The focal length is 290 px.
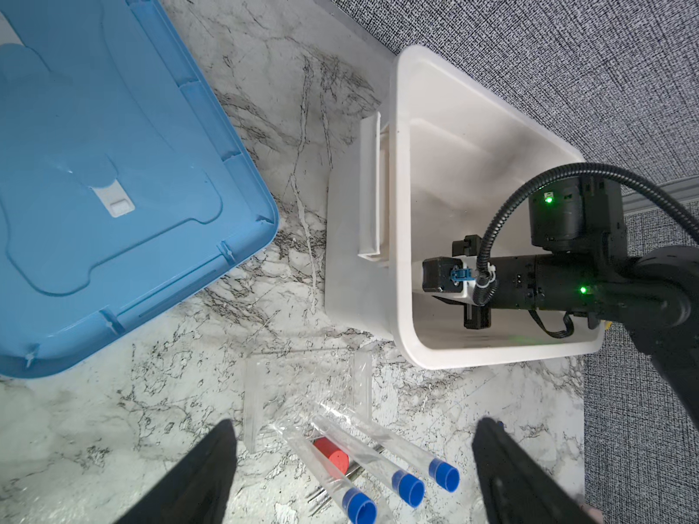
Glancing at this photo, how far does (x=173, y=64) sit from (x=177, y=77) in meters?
0.01

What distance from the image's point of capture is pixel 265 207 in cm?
32.4

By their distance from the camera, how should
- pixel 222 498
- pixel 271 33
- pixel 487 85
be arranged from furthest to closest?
pixel 487 85 > pixel 271 33 > pixel 222 498

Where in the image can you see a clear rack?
(308, 377)

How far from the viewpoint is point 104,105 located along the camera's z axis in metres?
0.26

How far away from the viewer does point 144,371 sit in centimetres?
25.7

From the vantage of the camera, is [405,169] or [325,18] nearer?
[405,169]

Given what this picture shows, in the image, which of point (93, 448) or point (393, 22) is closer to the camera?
point (93, 448)

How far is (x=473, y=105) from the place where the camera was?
0.28 m

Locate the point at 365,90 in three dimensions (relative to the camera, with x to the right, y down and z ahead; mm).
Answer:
(24, -232, 430)

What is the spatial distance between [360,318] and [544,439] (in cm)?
53.8

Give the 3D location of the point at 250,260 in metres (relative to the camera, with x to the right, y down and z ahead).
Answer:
(-0.106, -0.001, 0.315)

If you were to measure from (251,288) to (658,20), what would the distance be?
0.63m

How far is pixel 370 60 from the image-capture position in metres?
0.44

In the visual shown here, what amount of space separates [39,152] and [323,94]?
29.1 centimetres

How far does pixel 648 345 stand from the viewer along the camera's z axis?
0.24 metres

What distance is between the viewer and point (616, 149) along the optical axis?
0.61 meters

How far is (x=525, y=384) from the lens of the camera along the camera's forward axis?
543 millimetres
